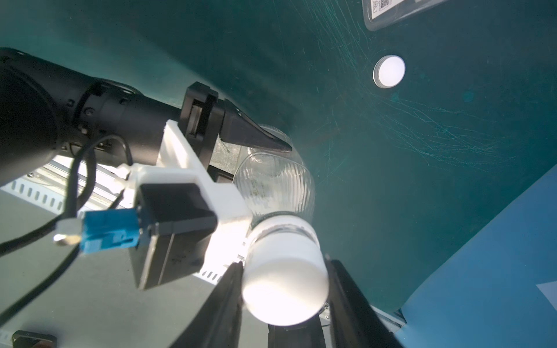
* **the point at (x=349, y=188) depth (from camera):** 0.346 meters.
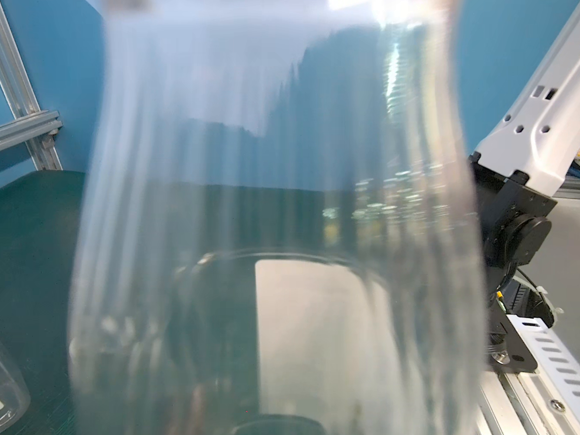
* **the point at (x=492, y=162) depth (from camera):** 0.265 meters.
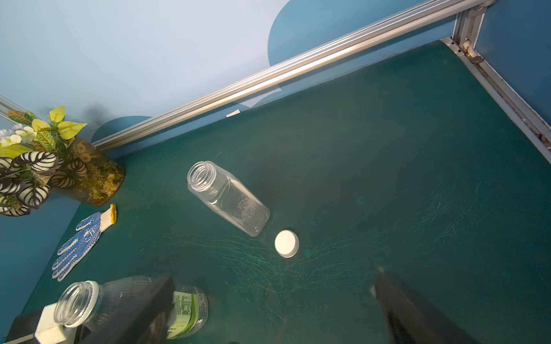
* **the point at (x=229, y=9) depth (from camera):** 0.425 meters.
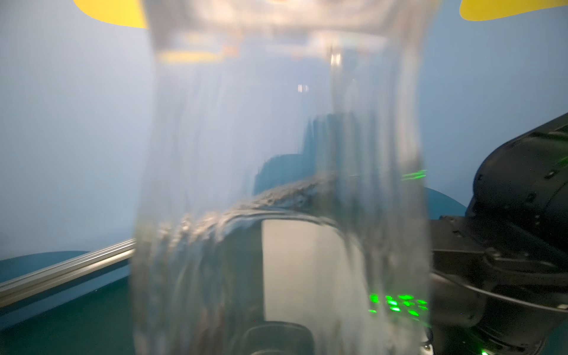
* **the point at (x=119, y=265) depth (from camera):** 0.459 meters.
